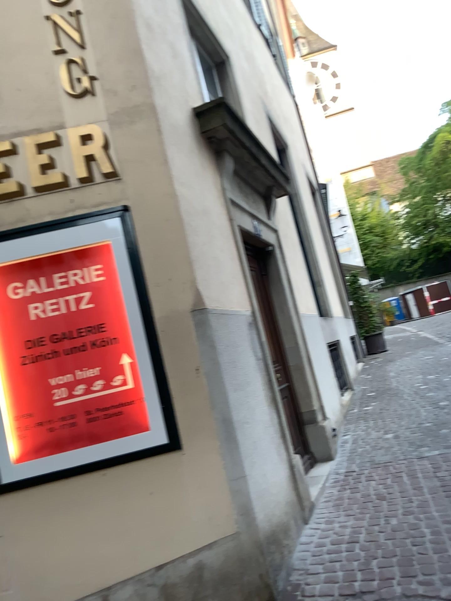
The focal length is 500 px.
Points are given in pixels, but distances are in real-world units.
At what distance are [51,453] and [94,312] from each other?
0.84 metres

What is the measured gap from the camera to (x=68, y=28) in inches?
122

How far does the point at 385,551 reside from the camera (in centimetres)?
303

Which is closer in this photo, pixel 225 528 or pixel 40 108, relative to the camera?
pixel 225 528

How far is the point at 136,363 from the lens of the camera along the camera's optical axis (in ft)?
9.39

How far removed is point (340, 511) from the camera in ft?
12.2

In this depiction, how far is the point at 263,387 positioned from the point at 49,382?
1524 mm

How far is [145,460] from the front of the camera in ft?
9.18

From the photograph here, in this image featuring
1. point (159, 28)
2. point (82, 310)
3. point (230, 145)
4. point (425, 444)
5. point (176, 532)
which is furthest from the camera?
point (425, 444)

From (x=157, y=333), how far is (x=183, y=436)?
0.60 m

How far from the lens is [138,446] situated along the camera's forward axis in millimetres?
2771

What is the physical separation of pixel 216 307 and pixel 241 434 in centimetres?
82

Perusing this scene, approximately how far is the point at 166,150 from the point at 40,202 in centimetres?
82

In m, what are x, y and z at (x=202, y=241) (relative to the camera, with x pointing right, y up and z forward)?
(-0.16, 0.38, 3.35)

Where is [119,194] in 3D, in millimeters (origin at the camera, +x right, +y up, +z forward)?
(-639, 623, 3002)

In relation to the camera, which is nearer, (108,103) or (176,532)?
(176,532)

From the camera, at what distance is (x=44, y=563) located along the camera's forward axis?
2711 mm

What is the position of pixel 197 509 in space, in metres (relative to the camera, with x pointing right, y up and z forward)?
(-0.16, -1.17, 2.78)

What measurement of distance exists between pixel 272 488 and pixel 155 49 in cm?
302

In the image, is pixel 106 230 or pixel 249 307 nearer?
pixel 106 230

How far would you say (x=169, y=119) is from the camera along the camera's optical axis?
3334 millimetres

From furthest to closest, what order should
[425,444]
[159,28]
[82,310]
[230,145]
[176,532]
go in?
1. [425,444]
2. [230,145]
3. [159,28]
4. [82,310]
5. [176,532]

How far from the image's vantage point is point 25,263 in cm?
300
